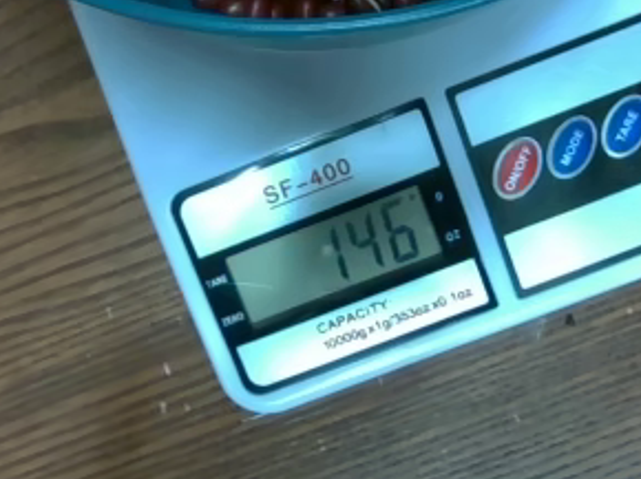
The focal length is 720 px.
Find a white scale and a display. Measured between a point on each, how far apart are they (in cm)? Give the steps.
White scale: pixel (425, 184), depth ≈ 17.9 cm
Display: pixel (376, 239), depth ≈ 18.1 cm
Difference across the image ≈ 1.8 cm
Depth difference = 18.1 − 17.9 = 0.2 cm
Straight-line distance = √(difference across the image² + depth difference²) = √(1.8² + 0.2²) = 1.8 cm
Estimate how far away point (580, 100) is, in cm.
17.7
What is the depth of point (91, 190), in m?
0.202
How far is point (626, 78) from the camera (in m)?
0.176
